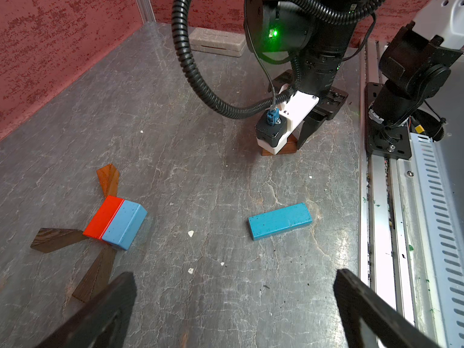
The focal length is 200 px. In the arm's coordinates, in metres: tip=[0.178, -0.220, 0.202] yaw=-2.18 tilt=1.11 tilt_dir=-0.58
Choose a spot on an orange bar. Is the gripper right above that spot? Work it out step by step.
Orange bar: pixel (94, 231)
Where the gripper would land: (244, 310)
Gap right in the picture ~ -0.205 m
Gap up in the picture ~ 0.085 m
Picture right, in the arm's axes = (cos(yaw), sin(yaw)) = (cos(-2.18), sin(-2.18)) = (-0.572, -0.820)
Picture up, in the arm's axes = (-sin(yaw), cos(yaw)) = (0.820, -0.572)
Move = gap right * picture right + gap up * picture up = -0.205 * (-0.572, -0.820) + 0.085 * (0.820, -0.572) = (0.187, 0.119) m
Goal = tip + move = (0.178, -0.220) + (0.187, 0.119) = (0.365, -0.101) m
Length of the move = sqrt(0.187**2 + 0.119**2) = 0.222 m
Lined up (within 0.02 m)? 0.222 >= 0.02, so no
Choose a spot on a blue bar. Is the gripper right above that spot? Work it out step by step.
Blue bar: pixel (292, 217)
Where the gripper would land: (244, 310)
Gap right in the picture ~ 0.074 m
Gap up in the picture ~ 0.105 m
Picture right, in the arm's axes = (cos(yaw), sin(yaw)) = (cos(-2.18), sin(-2.18)) = (-0.572, -0.820)
Picture up, in the arm's axes = (-sin(yaw), cos(yaw)) = (0.820, -0.572)
Move = gap right * picture right + gap up * picture up = 0.074 * (-0.572, -0.820) + 0.105 * (0.820, -0.572) = (0.044, -0.121) m
Goal = tip + move = (0.178, -0.220) + (0.044, -0.121) = (0.222, -0.341) m
Length of the move = sqrt(0.044**2 + (-0.121)**2) = 0.129 m
Lined up (within 0.02 m)? 0.129 >= 0.02, so no
